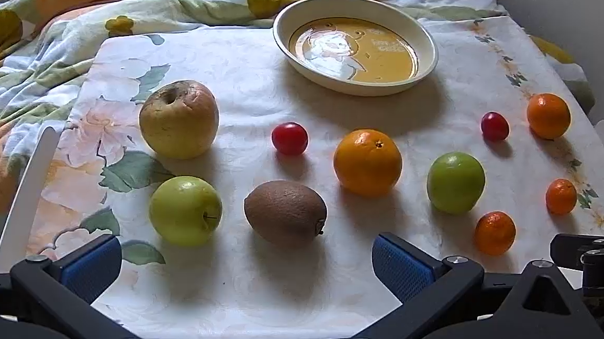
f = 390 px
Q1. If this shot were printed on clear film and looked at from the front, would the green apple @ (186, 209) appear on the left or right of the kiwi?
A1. Left

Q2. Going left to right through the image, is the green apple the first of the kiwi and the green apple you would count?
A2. Yes

